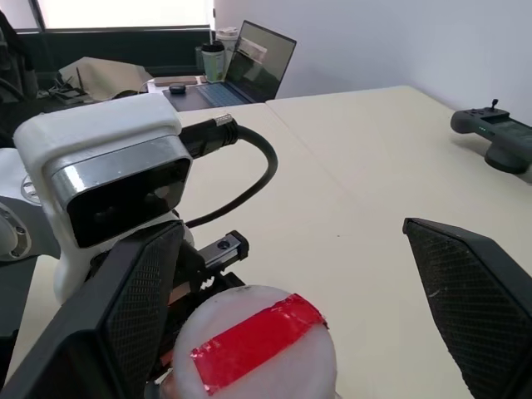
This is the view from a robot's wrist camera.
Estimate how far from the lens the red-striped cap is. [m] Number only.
0.09

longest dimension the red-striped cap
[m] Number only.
0.04

